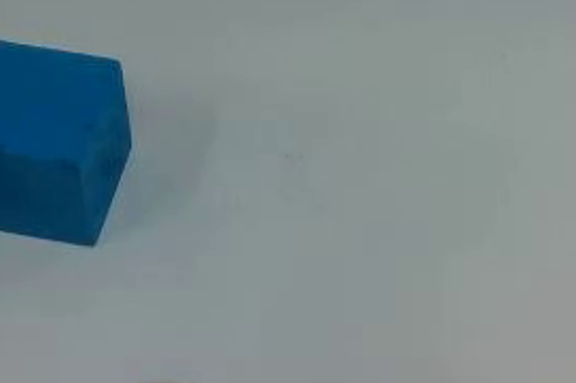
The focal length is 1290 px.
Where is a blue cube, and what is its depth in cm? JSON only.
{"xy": [37, 140], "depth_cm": 43.5}
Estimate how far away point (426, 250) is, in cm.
46.4
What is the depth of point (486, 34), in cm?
53.3
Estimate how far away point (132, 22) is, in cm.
53.9
